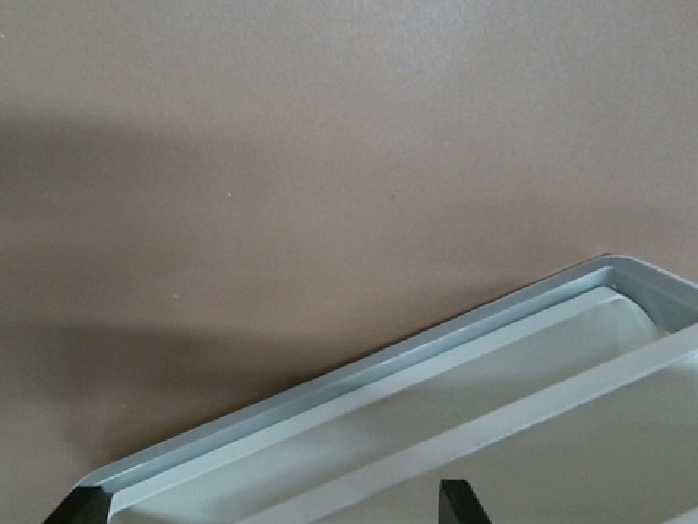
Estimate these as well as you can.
> What's the distance to the drawer fronts at pixel column 454, row 406 from the camera position?
Roughly 24.4 centimeters.
> Say how far point column 100, row 502 is from the drawer fronts at pixel column 454, row 406.
Roughly 15.1 centimeters.
> What is the depth value of point column 672, row 34?
Roughly 25.0 centimeters.
> In this picture, how far from the camera is point column 50, row 400?
Roughly 24.4 centimeters.
> I need to know: is point column 299, row 24 over 40 centimeters from the camera? Return a boolean.
False
> Range to point column 100, row 502?
Roughly 14.0 centimeters.
> camera to point column 406, row 398 distance pls
Roughly 24.4 centimeters.
